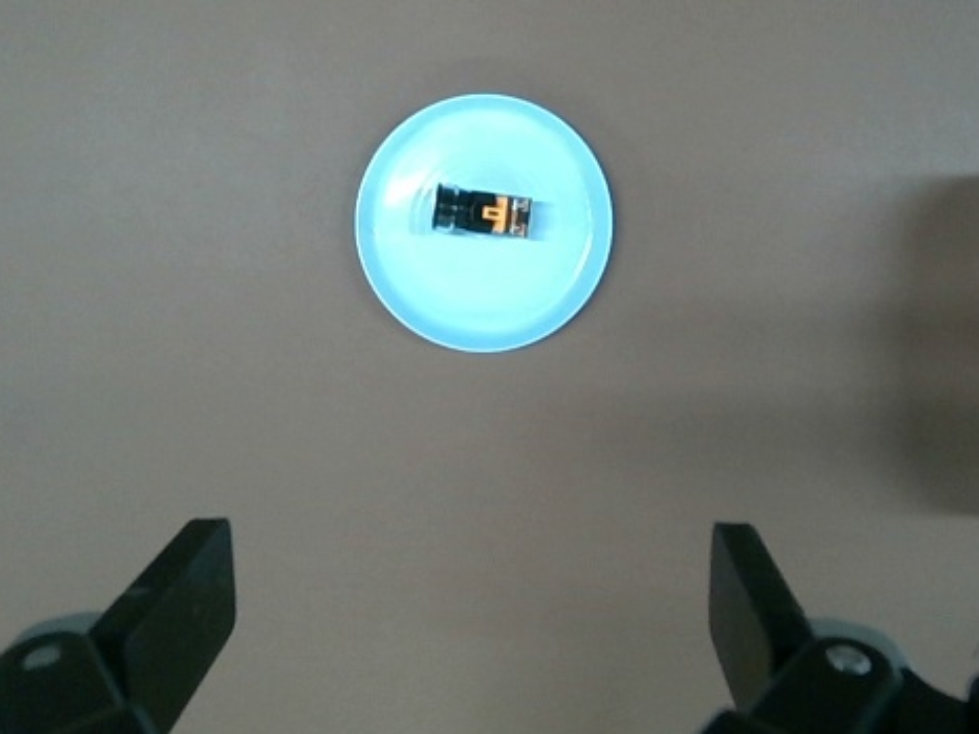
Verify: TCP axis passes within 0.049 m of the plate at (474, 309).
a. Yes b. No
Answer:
a
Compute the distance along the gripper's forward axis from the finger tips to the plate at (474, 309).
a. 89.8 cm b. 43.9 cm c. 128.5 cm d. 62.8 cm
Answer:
b
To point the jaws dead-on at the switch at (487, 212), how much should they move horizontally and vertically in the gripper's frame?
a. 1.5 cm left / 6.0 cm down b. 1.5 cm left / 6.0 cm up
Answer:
b
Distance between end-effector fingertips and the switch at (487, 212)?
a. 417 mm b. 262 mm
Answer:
a
